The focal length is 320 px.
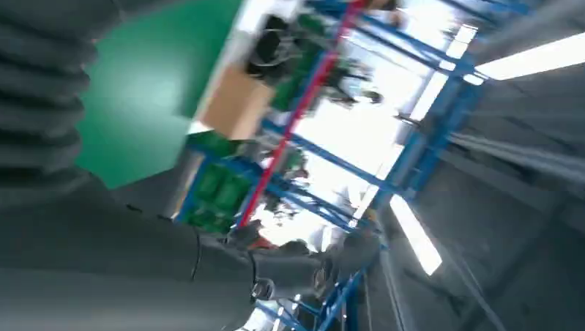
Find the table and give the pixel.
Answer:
[147,102]

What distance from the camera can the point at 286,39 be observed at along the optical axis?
0.990 meters

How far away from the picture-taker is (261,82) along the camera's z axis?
98.9cm

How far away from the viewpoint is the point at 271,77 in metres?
1.047

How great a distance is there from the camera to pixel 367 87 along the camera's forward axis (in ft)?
10.106
